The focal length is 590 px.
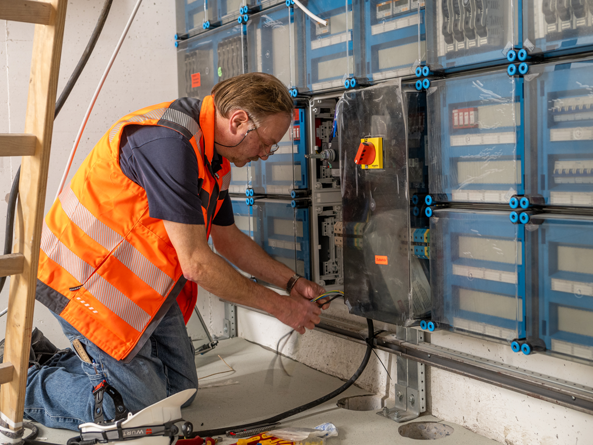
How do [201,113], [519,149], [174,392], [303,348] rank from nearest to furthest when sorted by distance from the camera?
[519,149] → [201,113] → [174,392] → [303,348]

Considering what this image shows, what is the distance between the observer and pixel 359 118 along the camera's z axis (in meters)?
1.99

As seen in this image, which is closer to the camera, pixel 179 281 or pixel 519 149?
pixel 519 149

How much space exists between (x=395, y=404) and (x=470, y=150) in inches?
38.9

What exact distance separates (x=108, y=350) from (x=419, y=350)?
1.02 m

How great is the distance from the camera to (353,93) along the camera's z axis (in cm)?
200

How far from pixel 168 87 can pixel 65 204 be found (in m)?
1.47

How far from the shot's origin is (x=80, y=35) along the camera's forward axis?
290cm

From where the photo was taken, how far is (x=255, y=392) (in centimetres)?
238

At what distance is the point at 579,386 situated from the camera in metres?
1.60

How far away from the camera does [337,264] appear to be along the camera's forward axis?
250 cm

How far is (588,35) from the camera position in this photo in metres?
1.41

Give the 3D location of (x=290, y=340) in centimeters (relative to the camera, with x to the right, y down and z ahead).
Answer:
(-2, 55, 278)

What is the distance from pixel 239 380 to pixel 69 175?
50.1 inches

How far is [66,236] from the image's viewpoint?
185cm

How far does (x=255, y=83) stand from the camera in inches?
72.5

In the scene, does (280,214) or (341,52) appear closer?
(341,52)

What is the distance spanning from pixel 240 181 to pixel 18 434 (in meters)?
1.58

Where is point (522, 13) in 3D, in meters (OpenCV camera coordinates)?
(0.60, -0.56, 1.55)

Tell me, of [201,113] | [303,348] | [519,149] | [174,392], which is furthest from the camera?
[303,348]

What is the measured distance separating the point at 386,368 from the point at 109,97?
1.91 m

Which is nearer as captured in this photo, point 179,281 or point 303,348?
point 179,281

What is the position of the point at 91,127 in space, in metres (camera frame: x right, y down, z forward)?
(-1.01, -0.47, 2.98)
